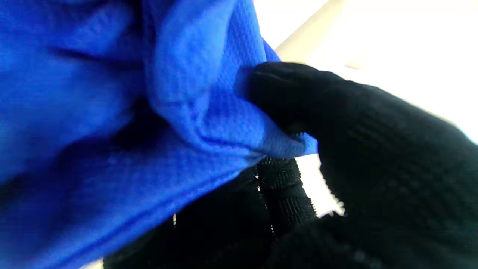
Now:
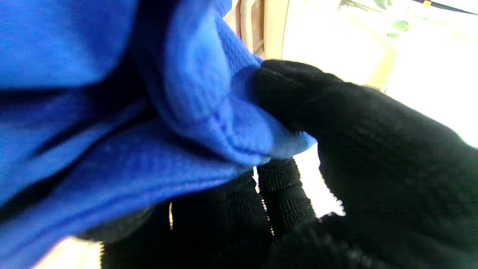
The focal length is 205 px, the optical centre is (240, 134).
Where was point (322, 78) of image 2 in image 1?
on the gripper
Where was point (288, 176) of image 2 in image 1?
on the gripper
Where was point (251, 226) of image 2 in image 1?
on the gripper
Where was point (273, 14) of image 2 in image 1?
out of view
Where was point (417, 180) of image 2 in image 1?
on the gripper
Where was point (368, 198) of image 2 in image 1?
on the gripper
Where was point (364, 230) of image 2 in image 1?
on the gripper
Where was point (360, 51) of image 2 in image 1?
out of view
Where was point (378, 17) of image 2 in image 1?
out of view
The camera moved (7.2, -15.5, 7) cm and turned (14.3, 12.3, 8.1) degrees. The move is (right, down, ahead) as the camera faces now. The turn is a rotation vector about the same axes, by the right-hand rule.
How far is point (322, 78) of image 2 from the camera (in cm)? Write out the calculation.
Same point in image 1: it moves with the camera, so can't triangulate
Depth by eye ≈ 7.0 cm
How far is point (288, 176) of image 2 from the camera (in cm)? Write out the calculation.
Same point in image 1: it moves with the camera, so can't triangulate
Depth by eye ≈ 10.4 cm
